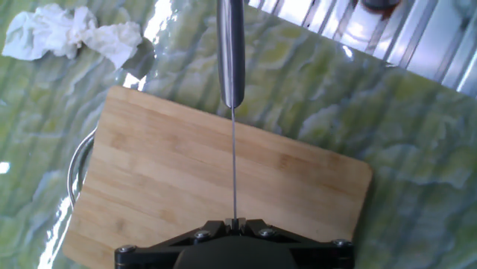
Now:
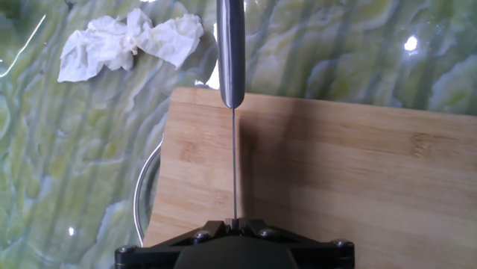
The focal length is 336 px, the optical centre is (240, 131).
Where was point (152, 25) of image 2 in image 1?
[97, 24]
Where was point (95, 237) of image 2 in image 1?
[31, 196]
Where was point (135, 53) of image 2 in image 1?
[79, 46]
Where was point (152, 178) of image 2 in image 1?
[85, 156]
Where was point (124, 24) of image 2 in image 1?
[71, 17]
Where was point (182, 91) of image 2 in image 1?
[117, 89]
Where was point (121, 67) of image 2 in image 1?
[65, 55]
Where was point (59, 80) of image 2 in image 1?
[3, 53]
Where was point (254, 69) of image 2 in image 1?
[181, 81]
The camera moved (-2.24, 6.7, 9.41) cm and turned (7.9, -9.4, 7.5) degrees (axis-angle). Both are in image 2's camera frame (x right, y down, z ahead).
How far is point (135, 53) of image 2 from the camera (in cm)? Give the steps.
In image 1: (79, 46)
Lens distortion: small
With the camera's turn undone = (79, 46) rotated by (-7.9, 9.4, -7.5) degrees = (139, 114)
Disparity in y = 114 - 53 = 61 px
Pixels from centre = 114 - 131 = -17 px
Depth = (focal length * move down - pixels from centre * move ahead) / disparity = (336 * 6.7 - (-17) * 9.41) / 61 = (2251.2 - (-159.97)) / 61 = 2411.17 / 61 = 39.5 cm
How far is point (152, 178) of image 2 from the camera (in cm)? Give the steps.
In image 1: (85, 156)
Lens distortion: small
With the camera's turn undone = (85, 156) rotated by (-7.9, 9.4, -7.5) degrees = (152, 216)
Disparity in y = 216 - 178 = 38 px
Pixels from centre = 216 - 131 = 85 px
Depth = (focal length * move down - pixels from centre * move ahead) / disparity = (336 * 6.7 - 85 * 9.41) / 38 = (2251.2 - 799.85) / 38 = 1451.35 / 38 = 38.2 cm
